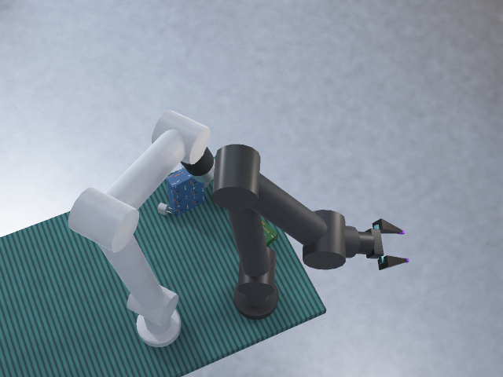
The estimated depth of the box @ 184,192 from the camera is 2.16 m.
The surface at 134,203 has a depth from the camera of 1.46 m.
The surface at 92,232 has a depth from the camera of 1.39 m.
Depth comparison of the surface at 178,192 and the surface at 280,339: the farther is the surface at 280,339.
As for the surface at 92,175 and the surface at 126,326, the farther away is the surface at 92,175.
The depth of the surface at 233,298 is 2.09 m.
